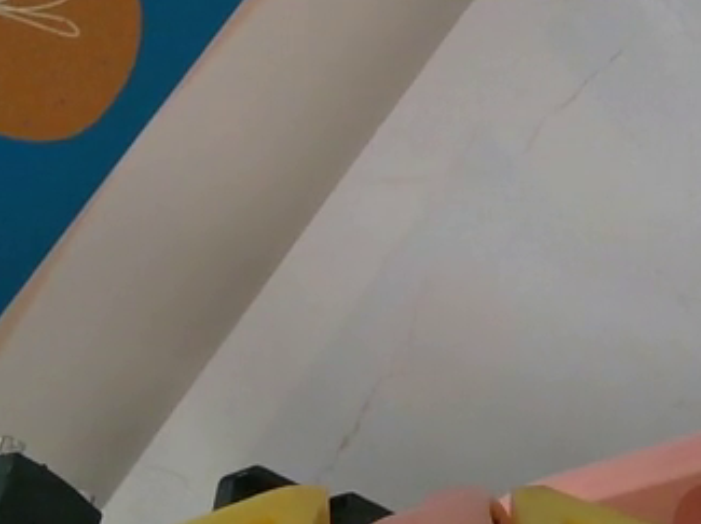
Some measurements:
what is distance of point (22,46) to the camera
Somewhere near 605 millimetres.
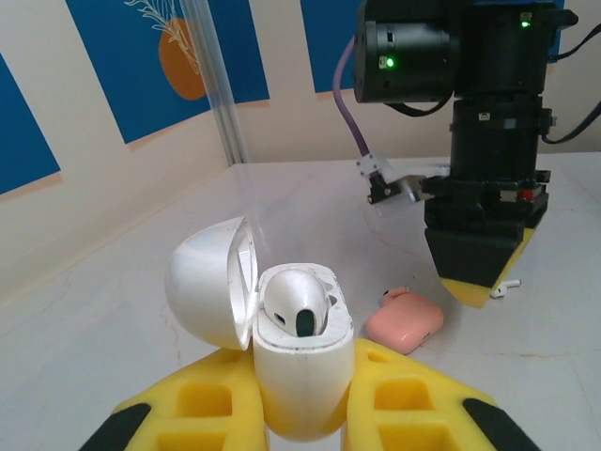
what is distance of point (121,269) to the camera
Somewhere near 511 millimetres.
